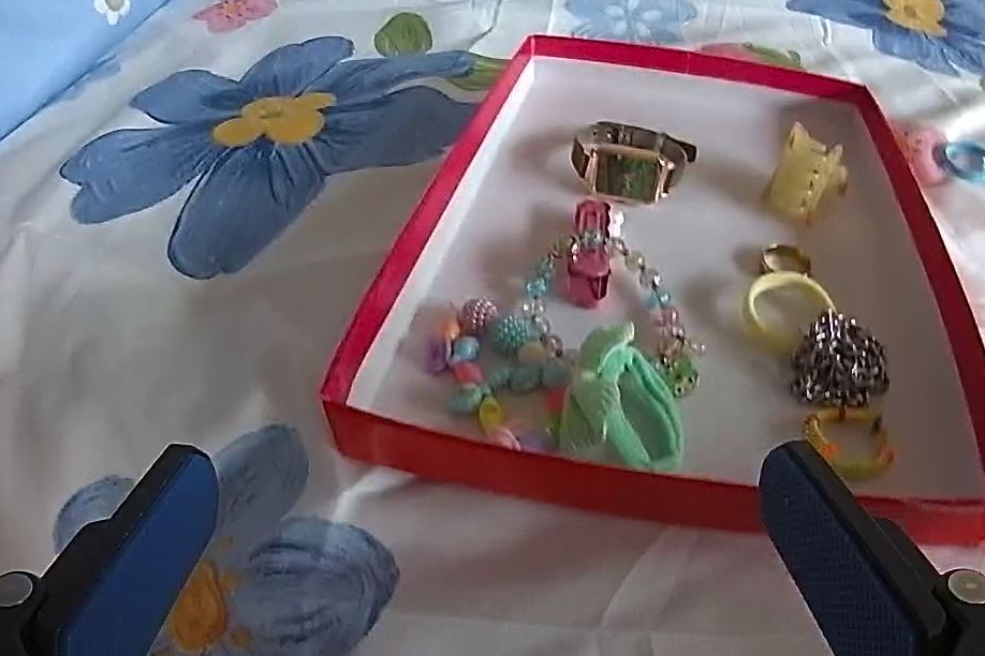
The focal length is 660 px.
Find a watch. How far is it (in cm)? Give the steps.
Location: (629, 163)
Edge pixels: (572, 151), (678, 177)
Apparent span = √((678 − 572)² + (177 − 151)²) = 109 px
Actual span ≈ 5.1 cm
Distance = focal length × actual span / apparent span = 660 × 5.1 / 109 = 30.9 cm
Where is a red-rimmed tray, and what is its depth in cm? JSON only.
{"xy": [677, 496], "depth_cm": 16.3}
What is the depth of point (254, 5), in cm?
57.7
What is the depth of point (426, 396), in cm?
21.4
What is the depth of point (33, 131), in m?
0.428
